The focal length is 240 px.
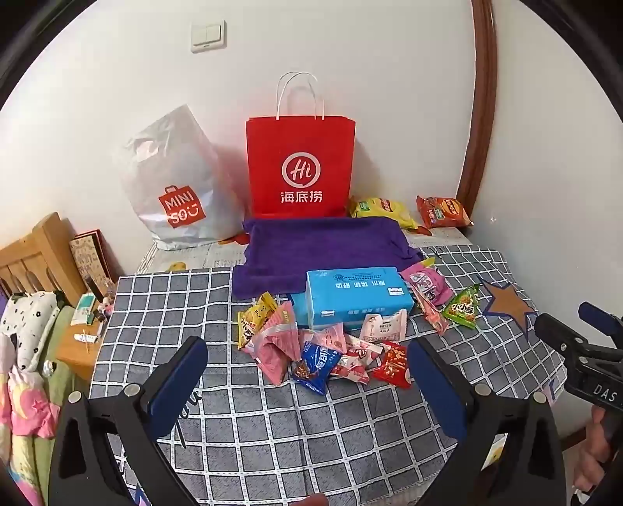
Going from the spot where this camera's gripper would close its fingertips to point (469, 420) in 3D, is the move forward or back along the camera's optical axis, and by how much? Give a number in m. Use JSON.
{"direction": "back", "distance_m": 0.080}

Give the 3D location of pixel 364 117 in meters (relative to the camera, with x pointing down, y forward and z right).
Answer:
(-0.395, 0.512, 0.148)

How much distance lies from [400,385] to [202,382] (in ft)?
0.867

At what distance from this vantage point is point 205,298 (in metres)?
0.398

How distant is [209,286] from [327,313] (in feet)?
0.758

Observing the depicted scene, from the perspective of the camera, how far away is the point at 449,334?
348 mm

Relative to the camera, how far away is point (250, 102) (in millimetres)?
449

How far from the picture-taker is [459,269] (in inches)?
18.76

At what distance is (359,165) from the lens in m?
0.603

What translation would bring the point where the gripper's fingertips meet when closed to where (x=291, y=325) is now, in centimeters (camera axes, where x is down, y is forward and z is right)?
(3.7, 18.0, -2.0)

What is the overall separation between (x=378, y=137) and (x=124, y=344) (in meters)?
0.736

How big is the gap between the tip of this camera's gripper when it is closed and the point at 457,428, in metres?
0.093

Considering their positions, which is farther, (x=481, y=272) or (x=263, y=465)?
(x=481, y=272)

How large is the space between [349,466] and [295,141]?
551 millimetres

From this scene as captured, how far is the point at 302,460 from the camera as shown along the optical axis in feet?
0.685

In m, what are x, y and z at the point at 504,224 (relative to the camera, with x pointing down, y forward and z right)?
(-0.144, 0.538, 0.607)

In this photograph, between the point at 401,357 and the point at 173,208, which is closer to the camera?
the point at 401,357

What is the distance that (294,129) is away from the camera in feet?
1.391

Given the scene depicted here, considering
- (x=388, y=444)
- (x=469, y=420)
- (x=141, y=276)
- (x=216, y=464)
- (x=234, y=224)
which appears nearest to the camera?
(x=469, y=420)

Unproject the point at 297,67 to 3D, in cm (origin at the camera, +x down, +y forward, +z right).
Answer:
(-47.1, 40.4, -2.2)

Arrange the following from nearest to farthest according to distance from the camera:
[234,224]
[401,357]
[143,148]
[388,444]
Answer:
[388,444] < [401,357] < [143,148] < [234,224]

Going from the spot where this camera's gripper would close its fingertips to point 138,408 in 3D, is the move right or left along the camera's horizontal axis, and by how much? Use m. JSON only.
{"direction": "left", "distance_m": 0.054}

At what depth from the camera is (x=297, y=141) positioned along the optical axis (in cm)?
44.4

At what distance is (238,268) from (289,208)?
0.730 ft

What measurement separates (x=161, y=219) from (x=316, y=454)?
529 mm

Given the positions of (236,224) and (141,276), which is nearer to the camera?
(141,276)

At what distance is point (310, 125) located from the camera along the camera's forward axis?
422 millimetres
